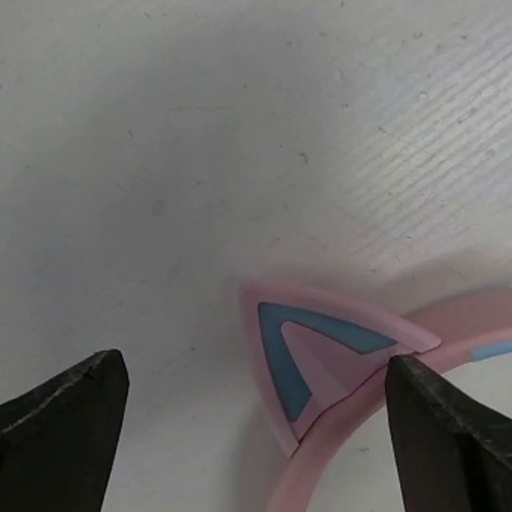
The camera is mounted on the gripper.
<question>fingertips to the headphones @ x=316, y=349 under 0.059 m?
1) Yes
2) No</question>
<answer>1</answer>
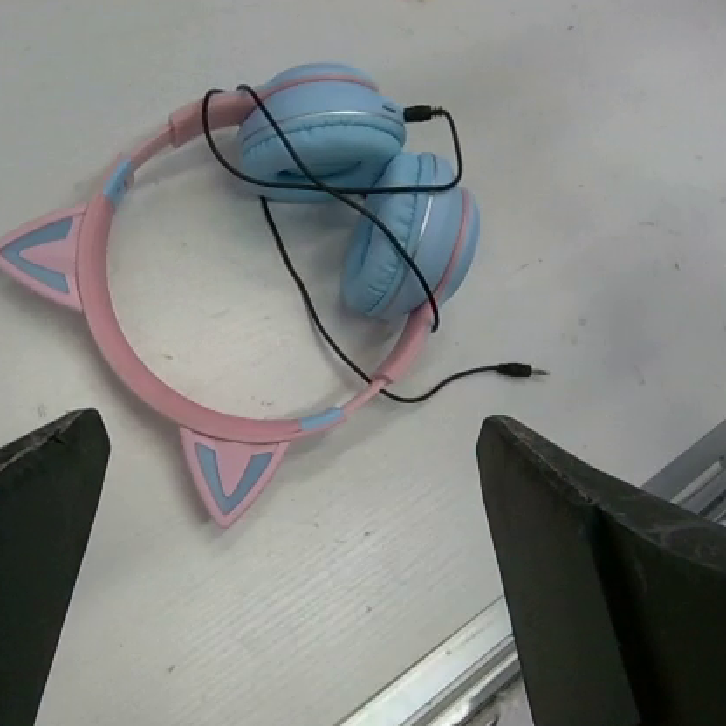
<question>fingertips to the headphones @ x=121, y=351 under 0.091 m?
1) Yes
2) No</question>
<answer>2</answer>
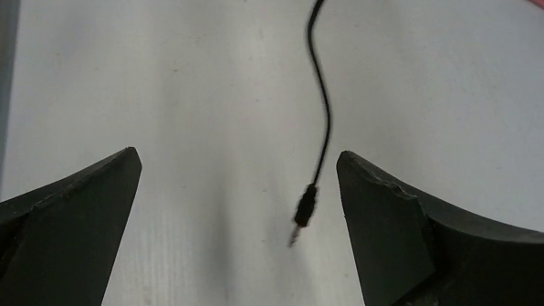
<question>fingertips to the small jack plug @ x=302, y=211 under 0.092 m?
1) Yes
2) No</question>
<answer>2</answer>
